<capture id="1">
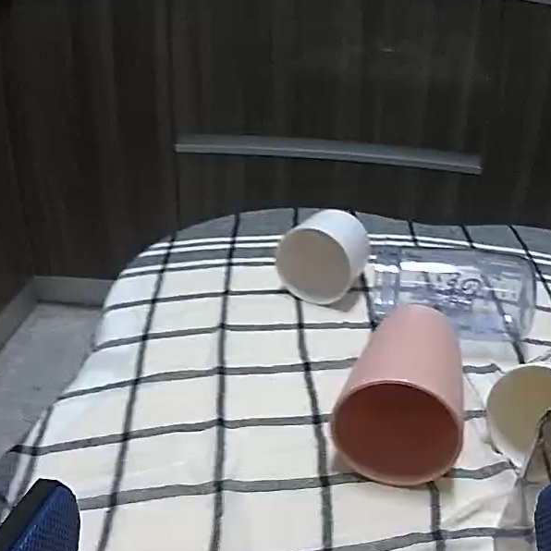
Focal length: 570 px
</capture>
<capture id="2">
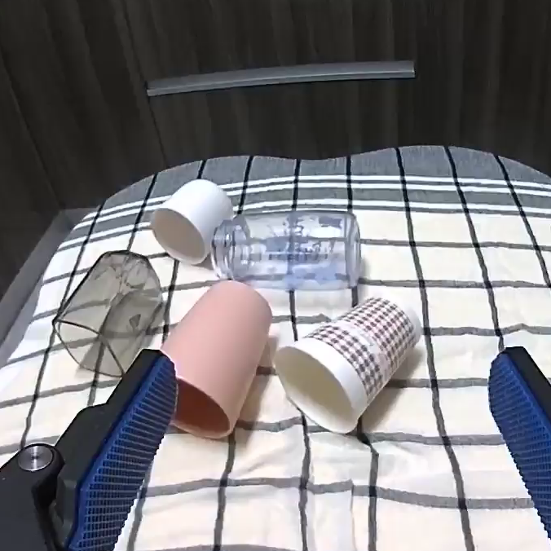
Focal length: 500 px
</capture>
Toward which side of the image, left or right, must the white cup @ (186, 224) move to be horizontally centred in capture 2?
Right
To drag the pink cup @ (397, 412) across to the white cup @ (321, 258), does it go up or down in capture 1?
Up
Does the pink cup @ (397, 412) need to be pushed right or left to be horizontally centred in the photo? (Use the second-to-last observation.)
Left
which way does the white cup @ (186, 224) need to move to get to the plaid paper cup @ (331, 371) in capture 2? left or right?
Right
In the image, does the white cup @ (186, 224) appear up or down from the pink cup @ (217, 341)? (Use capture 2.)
Up
